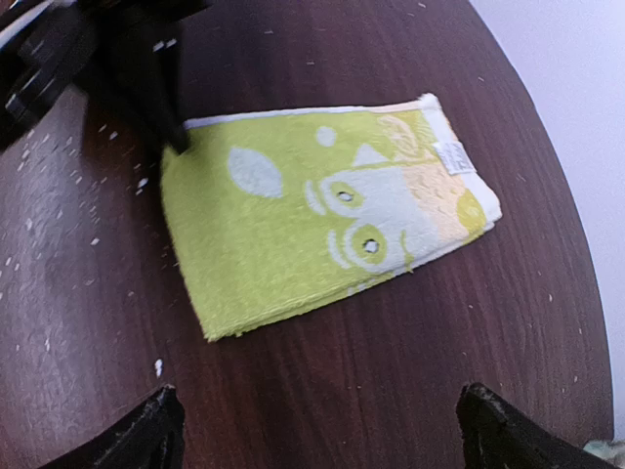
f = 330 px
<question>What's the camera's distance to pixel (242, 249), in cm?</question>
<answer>17.7 cm</answer>
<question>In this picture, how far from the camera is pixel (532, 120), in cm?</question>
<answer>39.3 cm</answer>
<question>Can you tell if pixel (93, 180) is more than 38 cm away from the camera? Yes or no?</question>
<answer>No</answer>
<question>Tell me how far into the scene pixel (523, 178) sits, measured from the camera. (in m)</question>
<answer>0.327 m</answer>
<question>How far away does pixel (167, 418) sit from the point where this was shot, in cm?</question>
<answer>8.1 cm</answer>
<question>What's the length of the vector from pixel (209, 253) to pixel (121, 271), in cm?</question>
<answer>5.1 cm</answer>
